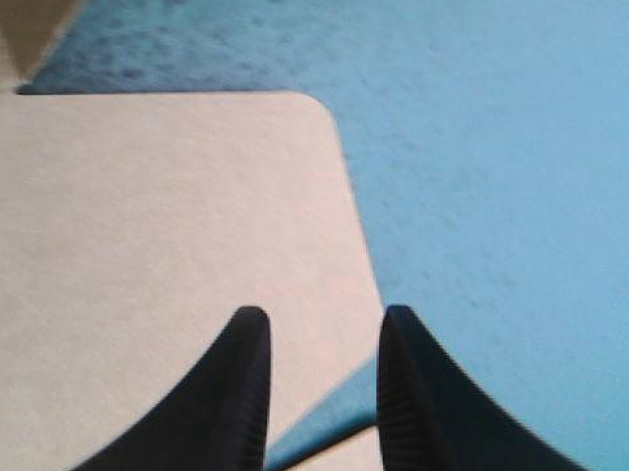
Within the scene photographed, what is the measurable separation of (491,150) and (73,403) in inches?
7.94

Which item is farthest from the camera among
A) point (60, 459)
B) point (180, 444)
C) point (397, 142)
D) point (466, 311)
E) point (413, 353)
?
point (466, 311)

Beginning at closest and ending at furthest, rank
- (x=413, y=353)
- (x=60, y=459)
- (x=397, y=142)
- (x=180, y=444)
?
(x=180, y=444), (x=413, y=353), (x=60, y=459), (x=397, y=142)

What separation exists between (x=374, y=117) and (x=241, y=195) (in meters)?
0.066

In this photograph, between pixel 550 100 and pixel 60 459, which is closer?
pixel 60 459

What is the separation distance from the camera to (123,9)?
0.218m

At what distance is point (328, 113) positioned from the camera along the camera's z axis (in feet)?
0.846

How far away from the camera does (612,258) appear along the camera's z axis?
13.35 inches

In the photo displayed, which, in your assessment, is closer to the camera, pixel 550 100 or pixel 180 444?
pixel 180 444

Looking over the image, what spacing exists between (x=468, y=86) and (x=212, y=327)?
0.151 meters

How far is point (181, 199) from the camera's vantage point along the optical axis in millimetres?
237

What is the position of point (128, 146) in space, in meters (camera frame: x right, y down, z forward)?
(-0.065, -0.031, 0.225)

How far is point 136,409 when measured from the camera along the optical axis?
0.790 ft

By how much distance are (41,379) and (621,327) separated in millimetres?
287

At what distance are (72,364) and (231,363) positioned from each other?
0.147 meters

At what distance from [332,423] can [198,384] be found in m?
0.209

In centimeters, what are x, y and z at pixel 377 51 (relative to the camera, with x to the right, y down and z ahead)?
(2.6, -7.6, 26.1)

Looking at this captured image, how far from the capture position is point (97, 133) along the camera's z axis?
219mm

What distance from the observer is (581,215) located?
0.324 m

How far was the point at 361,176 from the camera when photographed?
271 millimetres

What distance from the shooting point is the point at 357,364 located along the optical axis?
0.945 feet

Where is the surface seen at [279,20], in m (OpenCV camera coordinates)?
(-0.013, -0.083, 0.241)

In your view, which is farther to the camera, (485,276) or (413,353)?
(485,276)
